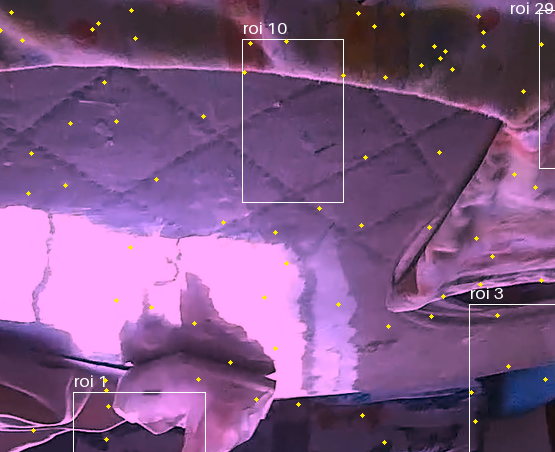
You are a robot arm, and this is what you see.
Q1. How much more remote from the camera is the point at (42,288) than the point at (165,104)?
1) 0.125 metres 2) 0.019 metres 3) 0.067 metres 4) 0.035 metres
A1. 1

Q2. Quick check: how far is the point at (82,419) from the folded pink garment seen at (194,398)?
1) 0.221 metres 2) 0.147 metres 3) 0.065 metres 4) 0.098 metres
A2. 2

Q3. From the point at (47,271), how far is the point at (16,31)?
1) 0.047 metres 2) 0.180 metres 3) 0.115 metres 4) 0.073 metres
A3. 2

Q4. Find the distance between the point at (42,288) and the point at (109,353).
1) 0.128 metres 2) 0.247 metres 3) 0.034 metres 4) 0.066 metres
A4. 1

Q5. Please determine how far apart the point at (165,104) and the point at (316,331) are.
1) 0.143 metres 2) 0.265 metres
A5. 2

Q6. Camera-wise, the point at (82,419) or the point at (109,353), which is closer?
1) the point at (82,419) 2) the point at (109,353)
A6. 2

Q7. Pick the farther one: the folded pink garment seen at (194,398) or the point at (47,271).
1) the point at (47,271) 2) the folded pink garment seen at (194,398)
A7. 2

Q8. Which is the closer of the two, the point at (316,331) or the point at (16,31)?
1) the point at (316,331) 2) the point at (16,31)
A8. 2

